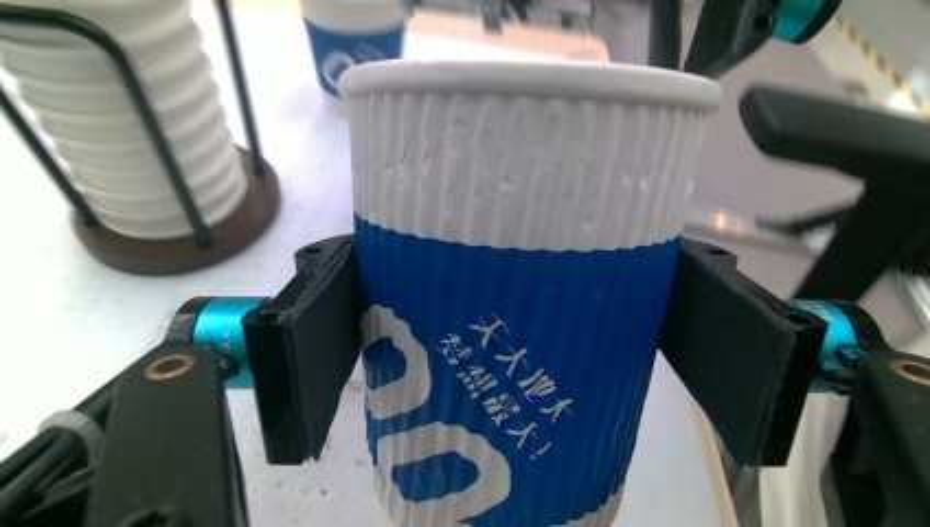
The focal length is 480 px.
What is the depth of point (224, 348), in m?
0.079
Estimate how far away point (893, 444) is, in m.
0.053
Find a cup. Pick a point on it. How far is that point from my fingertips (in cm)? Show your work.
Where the fingertips would meet: pixel (509, 289), depth ~ 11.2 cm
Cup: pixel (525, 159), depth ~ 6.4 cm
Ahead = object depth - fingertip depth = 6.4 - 11.2 = -4.8 cm
Right of the fingertips ~ -0.2 cm
Down from the fingertips ~ -2.0 cm
Distance = sqrt(ahead**2 + right**2 + down**2) = sqrt((-4.8)**2 + (-0.2)**2 + (-2.0)**2) = 5.2 cm
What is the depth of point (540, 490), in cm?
8.2
